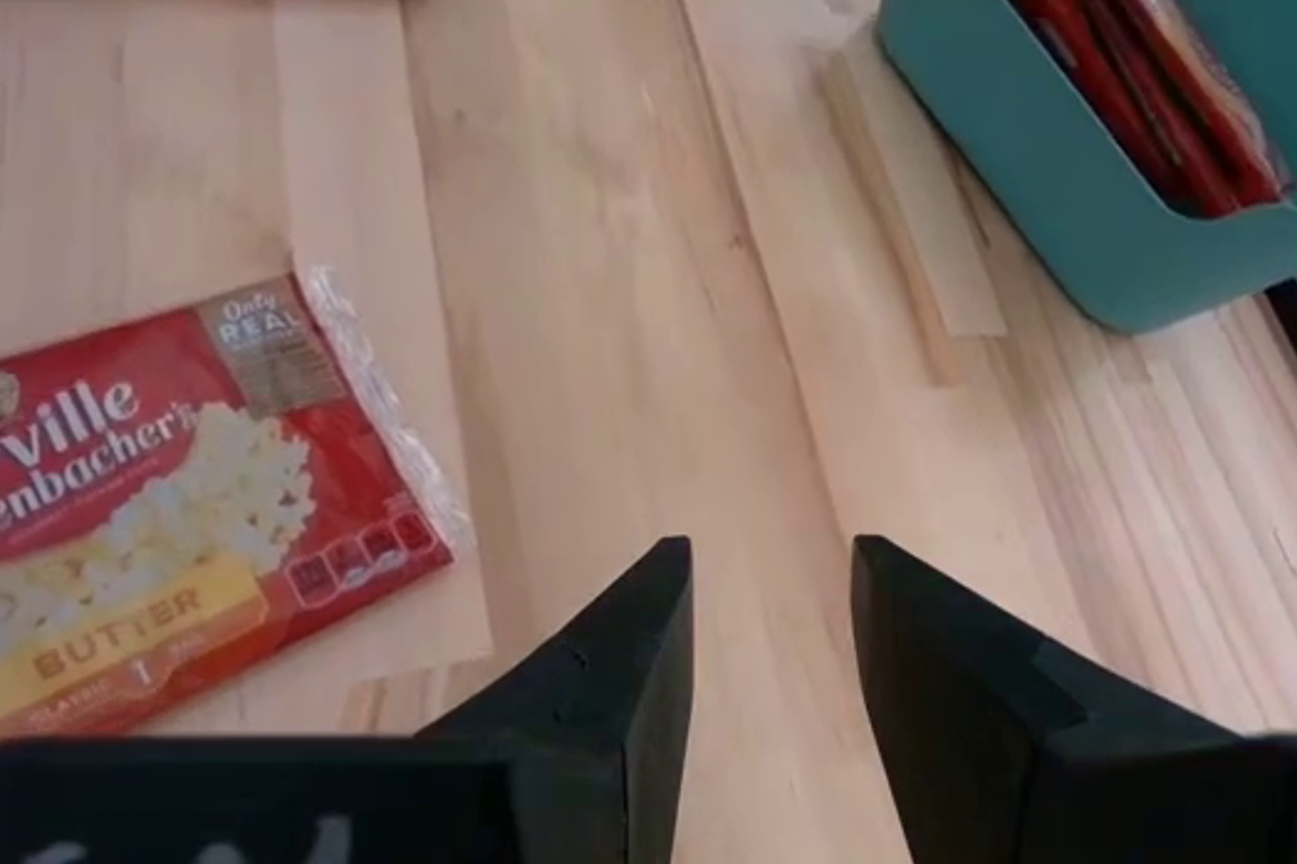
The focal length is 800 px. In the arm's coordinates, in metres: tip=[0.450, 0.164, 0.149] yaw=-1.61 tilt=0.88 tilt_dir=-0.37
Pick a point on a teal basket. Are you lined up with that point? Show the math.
Teal basket: pixel (1147, 263)
Where the gripper would land, going straight down: (542, 704)
Offset right in the picture ≈ 0.263 m
Offset up in the picture ≈ 0.210 m
Picture right, in the arm's axes = (cos(yaw), sin(yaw)) = (cos(-1.61), sin(-1.61)) = (-0.039, -0.999)
Picture up, in the arm's axes = (-sin(yaw), cos(yaw)) = (0.999, -0.039)
Move = offset right × picture right + offset up × picture up = 0.263 × (-0.039, -0.999) + 0.210 × (0.999, -0.039) = (0.200, -0.271) m
Goal = tip + move = (0.450, 0.164) + (0.200, -0.271) = (0.650, -0.107) m
Distance to move = √(0.200² + (-0.271)²) = 0.337 m
Lined up (within 0.02 m)? 0.337 ≥ 0.02, so no
